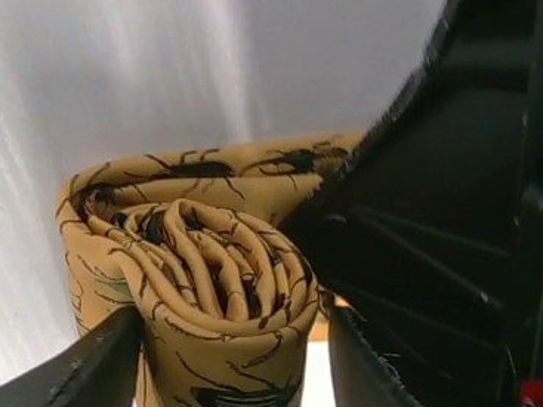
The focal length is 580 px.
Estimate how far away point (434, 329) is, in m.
0.119
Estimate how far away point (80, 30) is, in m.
0.145
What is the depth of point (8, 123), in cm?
15.2
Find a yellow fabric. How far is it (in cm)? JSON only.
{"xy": [170, 234], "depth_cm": 13.5}
